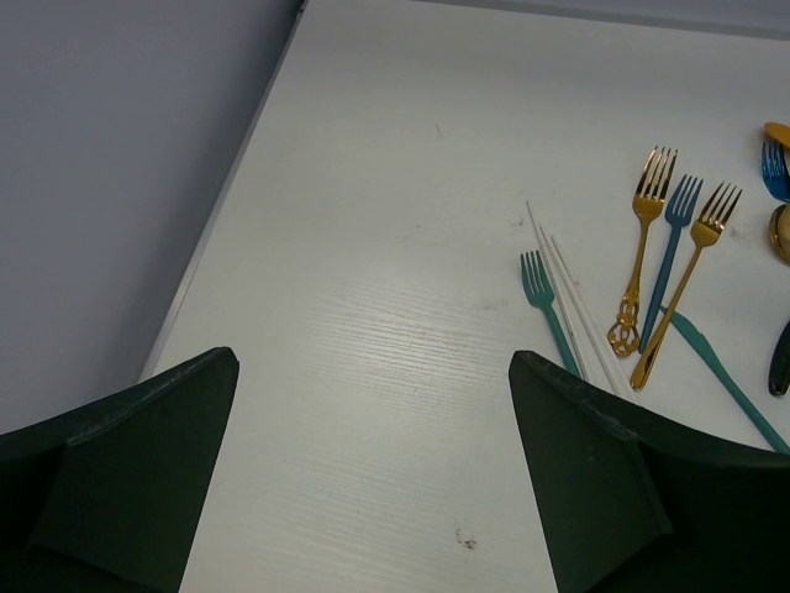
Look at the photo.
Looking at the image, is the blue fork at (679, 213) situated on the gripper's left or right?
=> right
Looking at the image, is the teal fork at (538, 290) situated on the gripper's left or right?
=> right
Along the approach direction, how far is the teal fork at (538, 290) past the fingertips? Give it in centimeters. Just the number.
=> 19.3
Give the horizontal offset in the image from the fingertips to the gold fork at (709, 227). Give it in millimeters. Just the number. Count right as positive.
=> 290
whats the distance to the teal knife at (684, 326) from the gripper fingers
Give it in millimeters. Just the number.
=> 351
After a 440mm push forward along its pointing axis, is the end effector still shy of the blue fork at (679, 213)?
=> no
